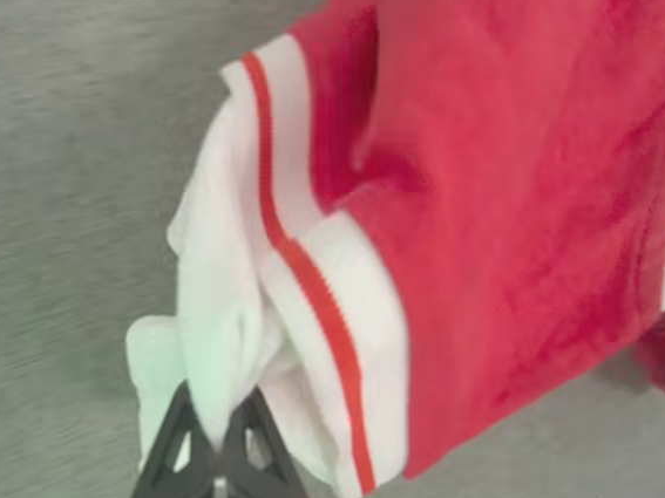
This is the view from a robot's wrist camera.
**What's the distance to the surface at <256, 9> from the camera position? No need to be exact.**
Approximately 17 centimetres.

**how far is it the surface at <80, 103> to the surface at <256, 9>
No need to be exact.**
My estimate is 6 centimetres.

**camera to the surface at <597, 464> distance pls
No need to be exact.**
Close to 24 centimetres.

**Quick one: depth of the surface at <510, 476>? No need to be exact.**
It's 22 centimetres away.

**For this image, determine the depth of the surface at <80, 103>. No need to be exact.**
Maybe 15 centimetres.

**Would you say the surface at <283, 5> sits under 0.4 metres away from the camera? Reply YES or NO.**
YES.

